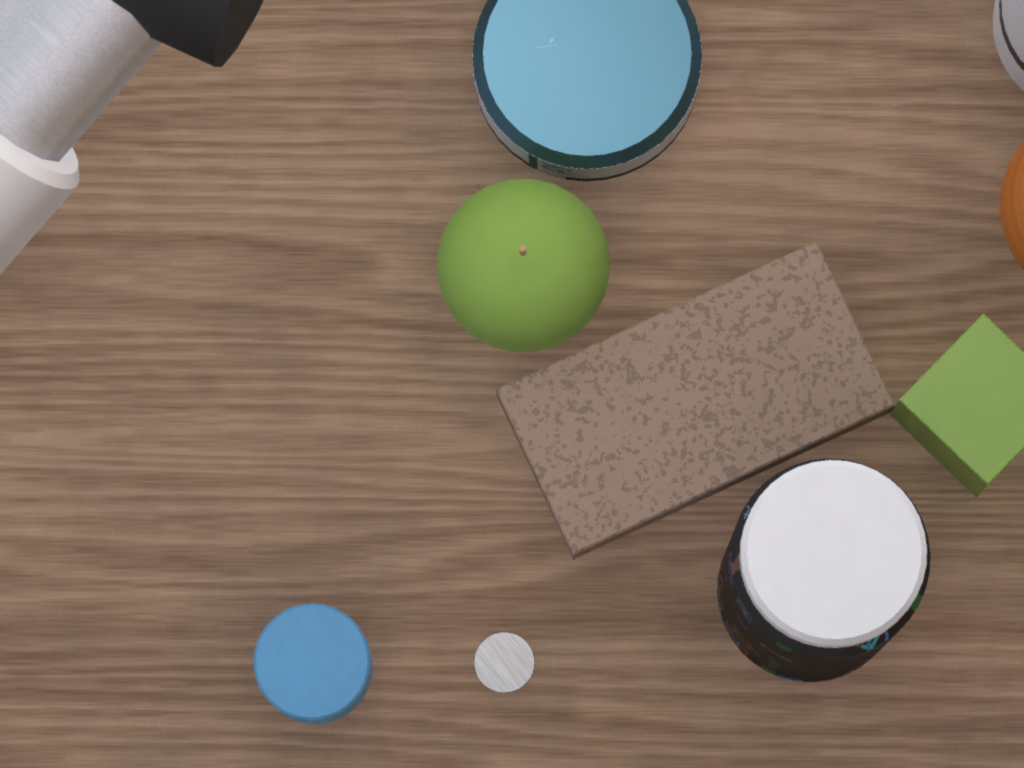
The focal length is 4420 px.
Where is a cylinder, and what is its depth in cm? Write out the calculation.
Pixel: (313, 663)
Endpoints: (270, 621), (356, 706)
Apparent size = sqrt((356 - 270)^2 + (706 - 621)^2) = 121 px
Actual size ≈ 4.4 cm
Depth = focal length * actual size / apparent size = 4420 * 4.4 / 121 = 160.7 cm
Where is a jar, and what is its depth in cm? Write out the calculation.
Pixel: (822, 569)
Endpoints: (732, 534), (916, 608)
Apparent size = sqrt((916 - 732)^2 + (608 - 534)^2) = 198 px
Actual size ≈ 6.8 cm
Depth = focal length * actual size / apparent size = 4420 * 6.8 / 198 = 151.8 cm
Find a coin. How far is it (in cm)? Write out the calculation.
Pixel: (504, 662)
Endpoints: (474, 662), (534, 662)
Apparent size = 534 - 474 = 60 px
Actual size ≈ 2.2 cm
Depth = focal length * actual size / apparent size = 4420 * 2.2 / 60 = 162.1 cm
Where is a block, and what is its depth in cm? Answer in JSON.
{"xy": [970, 406], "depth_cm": 160.5}
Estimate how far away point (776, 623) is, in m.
1.487
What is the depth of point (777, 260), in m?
1.637
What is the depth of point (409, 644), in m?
1.640
